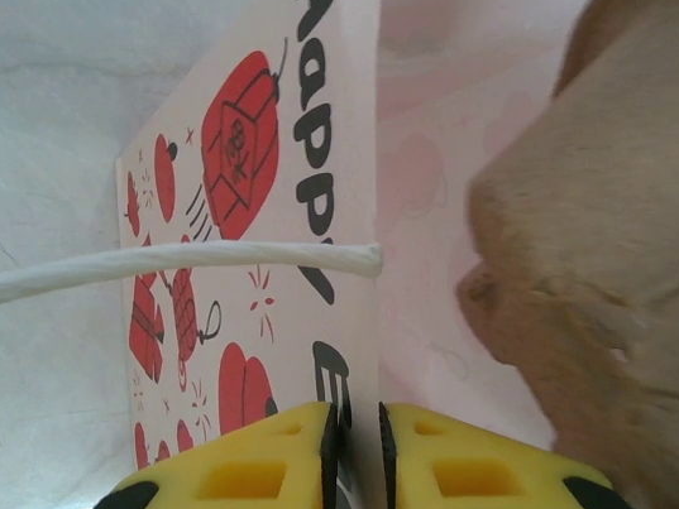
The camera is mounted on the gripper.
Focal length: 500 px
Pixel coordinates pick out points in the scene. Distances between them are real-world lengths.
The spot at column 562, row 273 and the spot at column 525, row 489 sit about 3 cm from each other.
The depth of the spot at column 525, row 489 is 6 cm.
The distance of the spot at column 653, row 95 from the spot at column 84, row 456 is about 32 cm.
